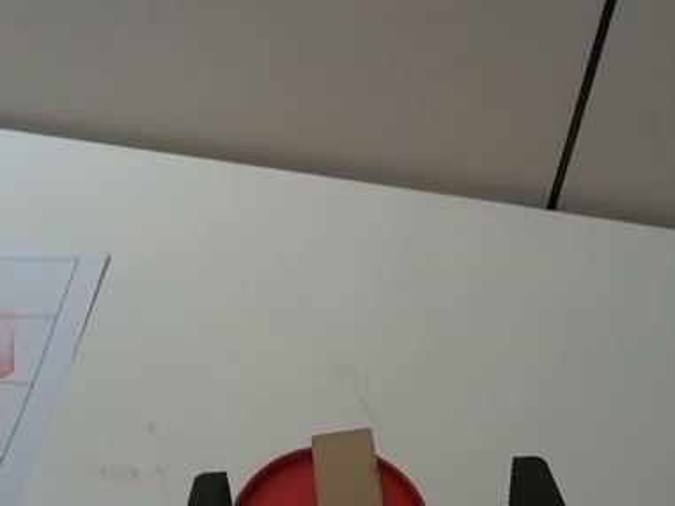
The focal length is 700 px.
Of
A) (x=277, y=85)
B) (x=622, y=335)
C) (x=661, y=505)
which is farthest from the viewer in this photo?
(x=277, y=85)

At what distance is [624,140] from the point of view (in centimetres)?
33.3

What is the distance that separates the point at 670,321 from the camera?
313 millimetres

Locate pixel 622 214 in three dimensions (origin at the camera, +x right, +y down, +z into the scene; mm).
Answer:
(148, -20, 361)

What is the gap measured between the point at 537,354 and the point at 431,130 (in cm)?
12.5

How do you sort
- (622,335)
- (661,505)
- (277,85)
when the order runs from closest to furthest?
(661,505)
(622,335)
(277,85)

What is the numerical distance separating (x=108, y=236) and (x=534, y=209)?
0.21 m

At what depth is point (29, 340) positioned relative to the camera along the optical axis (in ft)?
1.00

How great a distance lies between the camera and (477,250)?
13.37 inches

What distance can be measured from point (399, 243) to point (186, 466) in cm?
14.5

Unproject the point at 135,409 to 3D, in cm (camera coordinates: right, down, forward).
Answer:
(-8.4, 6.5, 28.7)

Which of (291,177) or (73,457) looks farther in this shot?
(291,177)

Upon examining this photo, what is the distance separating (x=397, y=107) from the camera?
1.146ft

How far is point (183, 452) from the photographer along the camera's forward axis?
0.903ft

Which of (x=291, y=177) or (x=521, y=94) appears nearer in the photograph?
(x=521, y=94)

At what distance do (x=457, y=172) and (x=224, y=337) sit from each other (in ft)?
0.49

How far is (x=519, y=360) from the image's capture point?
0.986 feet

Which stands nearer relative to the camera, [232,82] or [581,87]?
[581,87]

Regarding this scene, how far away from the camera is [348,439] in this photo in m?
0.23

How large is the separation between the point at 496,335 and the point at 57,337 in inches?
7.65

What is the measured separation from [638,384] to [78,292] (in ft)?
0.83

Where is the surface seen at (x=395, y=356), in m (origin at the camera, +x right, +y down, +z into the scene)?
(0.026, 0.045, 0.302)

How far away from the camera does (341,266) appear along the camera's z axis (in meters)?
0.33
